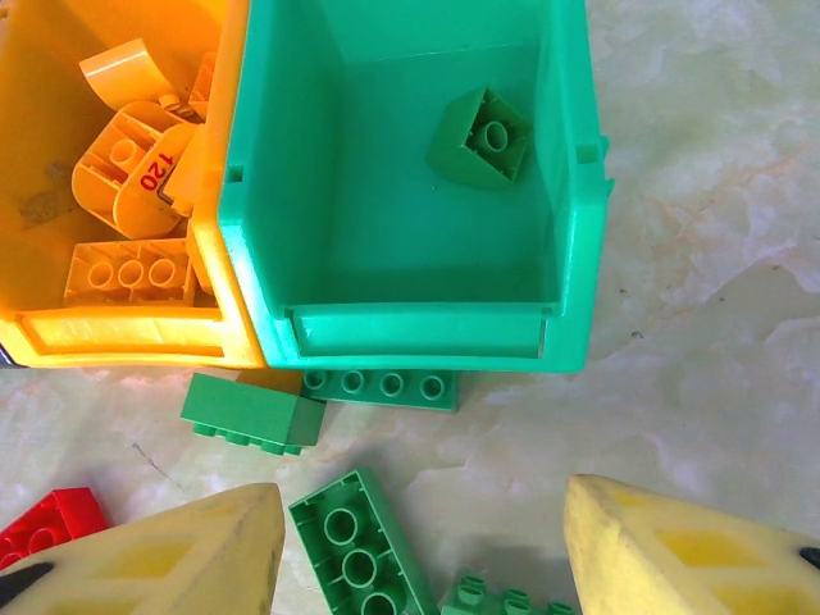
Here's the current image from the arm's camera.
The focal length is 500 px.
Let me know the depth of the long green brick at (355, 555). It's about 185 millimeters away.
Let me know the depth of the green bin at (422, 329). It's about 179 millimeters away.
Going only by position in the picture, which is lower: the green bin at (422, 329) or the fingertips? The fingertips are lower in the picture.
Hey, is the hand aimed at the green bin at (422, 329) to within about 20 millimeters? yes
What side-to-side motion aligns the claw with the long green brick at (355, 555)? I'd say 23 millimeters to the left.
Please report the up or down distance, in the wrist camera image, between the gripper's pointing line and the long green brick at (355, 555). 89 millimeters down in the tool frame.
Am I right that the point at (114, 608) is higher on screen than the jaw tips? No.
